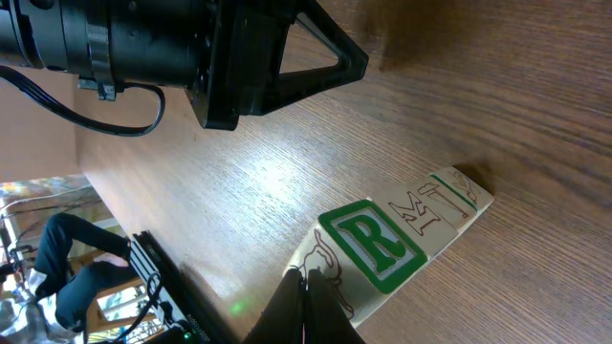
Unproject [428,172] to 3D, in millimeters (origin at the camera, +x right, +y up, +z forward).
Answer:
(77, -1, 190)

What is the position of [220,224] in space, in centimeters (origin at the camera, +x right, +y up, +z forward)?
(-9.3, -6.0, 34.9)

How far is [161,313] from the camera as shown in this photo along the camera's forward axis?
0.418 meters

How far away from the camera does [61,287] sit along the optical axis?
1.411m

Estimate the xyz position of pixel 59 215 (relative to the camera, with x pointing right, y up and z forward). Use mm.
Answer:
(-1146, -210, 1446)

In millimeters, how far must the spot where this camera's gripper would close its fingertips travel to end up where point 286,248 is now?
194

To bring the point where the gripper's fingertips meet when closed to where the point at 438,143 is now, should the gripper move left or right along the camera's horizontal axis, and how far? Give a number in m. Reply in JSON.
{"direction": "right", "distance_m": 0.081}

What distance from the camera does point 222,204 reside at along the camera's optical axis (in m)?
0.341

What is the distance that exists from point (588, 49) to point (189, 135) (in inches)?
13.66

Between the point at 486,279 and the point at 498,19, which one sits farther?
the point at 486,279

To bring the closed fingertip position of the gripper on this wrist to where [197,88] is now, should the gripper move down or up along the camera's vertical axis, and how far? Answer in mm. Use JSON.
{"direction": "up", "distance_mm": 72}

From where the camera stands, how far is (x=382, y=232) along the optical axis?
0.376ft

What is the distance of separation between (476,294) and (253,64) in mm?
178

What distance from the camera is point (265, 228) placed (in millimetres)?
300

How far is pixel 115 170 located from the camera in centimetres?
54.6

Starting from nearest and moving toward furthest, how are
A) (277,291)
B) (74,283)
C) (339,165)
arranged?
(277,291) < (339,165) < (74,283)

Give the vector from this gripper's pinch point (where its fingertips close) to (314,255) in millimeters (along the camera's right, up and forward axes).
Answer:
(4, 6, 11)

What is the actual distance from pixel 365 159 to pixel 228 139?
0.159 m

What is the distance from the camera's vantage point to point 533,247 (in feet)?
0.525

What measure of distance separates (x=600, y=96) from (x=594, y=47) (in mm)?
22

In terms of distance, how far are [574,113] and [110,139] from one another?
61.0cm

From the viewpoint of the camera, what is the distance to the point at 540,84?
0.490 feet

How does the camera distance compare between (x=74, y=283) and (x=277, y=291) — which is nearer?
(x=277, y=291)

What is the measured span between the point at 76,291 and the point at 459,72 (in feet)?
5.406

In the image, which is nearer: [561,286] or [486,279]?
[561,286]

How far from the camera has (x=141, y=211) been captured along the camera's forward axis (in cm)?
49.4

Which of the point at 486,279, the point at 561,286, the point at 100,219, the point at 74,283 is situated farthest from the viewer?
the point at 100,219
